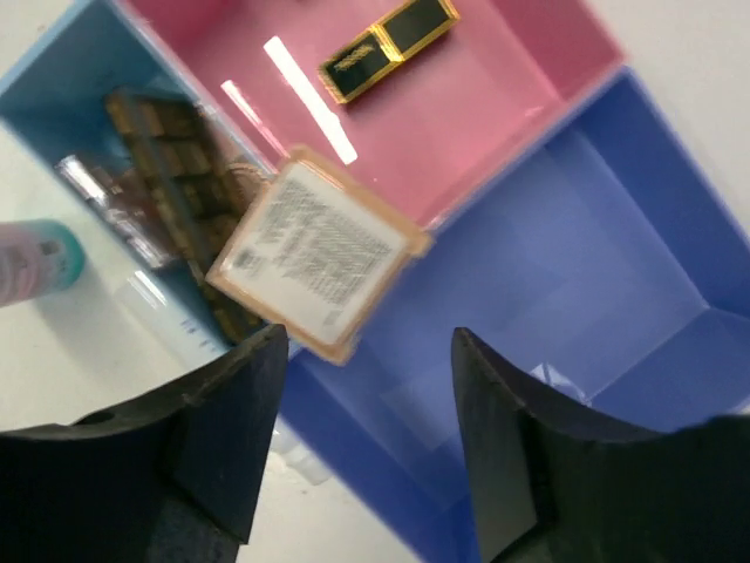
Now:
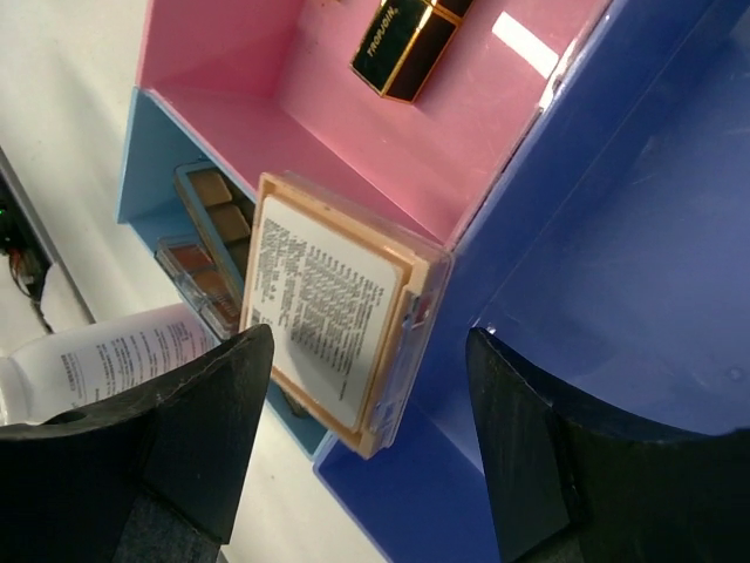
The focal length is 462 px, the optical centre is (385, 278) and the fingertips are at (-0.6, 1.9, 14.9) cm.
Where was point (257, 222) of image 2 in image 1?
[271, 178]
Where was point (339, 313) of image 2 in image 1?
[346, 261]
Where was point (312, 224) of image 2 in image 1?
[339, 194]
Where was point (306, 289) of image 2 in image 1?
[317, 240]
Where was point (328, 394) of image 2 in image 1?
[314, 319]
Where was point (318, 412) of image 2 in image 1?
[294, 331]
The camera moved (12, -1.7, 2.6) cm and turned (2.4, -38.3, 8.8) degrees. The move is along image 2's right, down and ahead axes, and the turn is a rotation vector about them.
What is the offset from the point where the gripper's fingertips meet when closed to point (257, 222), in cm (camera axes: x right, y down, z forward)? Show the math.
Same point in image 1: (271, 178)
Lens distortion: small
Without the rotation = (271, 178) rotated by (-2.4, 38.3, -8.8) degrees = (579, 188)
Disparity in x = 579 - 257 = 322 px
Pixels from centre = 579 - 385 = 194 px
Depth = (focal length * move right - pixels from centre * move ahead) / disparity = (462 * 12 - 194 * 2.6) / 322 = (5544 - 504.4) / 322 = 5039.6 / 322 = 15.7 cm
Right of the camera = (x - centre x) * depth / focal length = (257 - 385) * 15.7 / 462 = -4.3 cm
Down from the camera = (y - centre y) * depth / focal length = (222 - 278) * 15.7 / 462 = -1.9 cm
From the fingertips = (right, down, depth) - fingertips = (-4.3, -1.9, 15.7) - (-0.6, 1.9, 14.9) = (-3.7, -3.8, 0.8) cm
If I closed now, would that point be between the fingertips? no
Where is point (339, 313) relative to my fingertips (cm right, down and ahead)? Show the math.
Same point in image 1: (346, 261)
Lens distortion: small
Without the rotation = (346, 261) rotated by (-2.4, 38.3, -8.8) degrees = (688, 259)
Disparity in x = 688 - 339 = 349 px
Pixels from centre = 688 - 385 = 303 px
Depth = (focal length * move right - pixels from centre * move ahead) / disparity = (462 * 12 - 303 * 2.6) / 349 = (5544 - 787.8) / 349 = 4756.2 / 349 = 13.6 cm
Right of the camera = (x - centre x) * depth / focal length = (339 - 385) * 13.6 / 462 = -1.4 cm
Down from the camera = (y - centre y) * depth / focal length = (313 - 278) * 13.6 / 462 = 1.0 cm
From the fingertips = (right, down, depth) - fingertips = (-1.4, 1.0, 13.6) - (-0.6, 1.9, 14.9) = (-0.8, -0.9, -1.3) cm
If I closed now, would that point be between the fingertips? maybe
